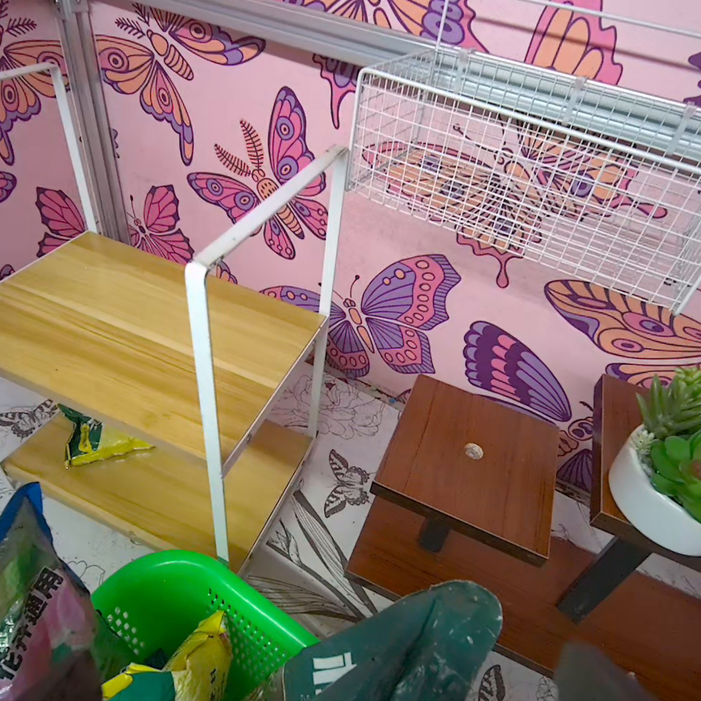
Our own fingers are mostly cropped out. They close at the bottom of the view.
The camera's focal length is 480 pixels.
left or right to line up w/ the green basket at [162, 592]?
left
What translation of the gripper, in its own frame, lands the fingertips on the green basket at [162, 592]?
14.8 cm left, then 22.9 cm down, then 23.7 cm forward
